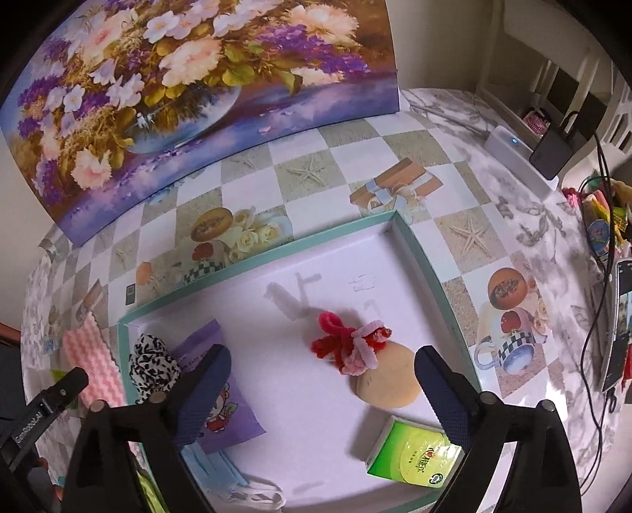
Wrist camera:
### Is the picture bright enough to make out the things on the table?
Yes, it's well lit

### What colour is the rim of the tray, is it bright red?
Green

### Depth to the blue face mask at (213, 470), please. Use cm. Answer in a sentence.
That's 13.9 centimeters.

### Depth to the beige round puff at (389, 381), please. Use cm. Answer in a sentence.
Its depth is about 15.7 centimeters.

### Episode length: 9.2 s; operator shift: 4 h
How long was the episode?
9.2 s

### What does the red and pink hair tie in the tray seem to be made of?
Soft, fuzzy fabric

